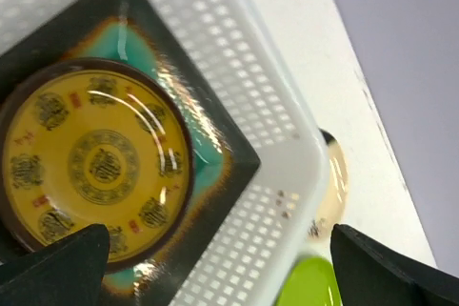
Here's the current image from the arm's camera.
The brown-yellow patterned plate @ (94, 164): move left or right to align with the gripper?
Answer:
right
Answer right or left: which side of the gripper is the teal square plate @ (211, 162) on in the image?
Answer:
left
